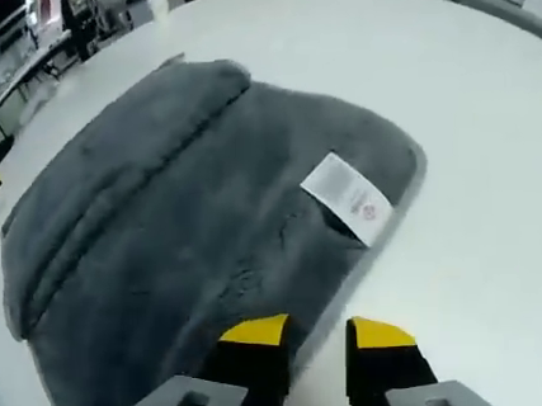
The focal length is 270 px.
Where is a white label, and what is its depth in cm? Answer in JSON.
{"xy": [334, 183], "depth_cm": 15.7}
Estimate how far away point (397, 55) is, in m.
0.301
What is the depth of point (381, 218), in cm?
15.2
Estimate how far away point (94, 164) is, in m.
0.189
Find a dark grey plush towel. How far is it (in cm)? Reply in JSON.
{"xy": [170, 227], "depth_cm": 15.6}
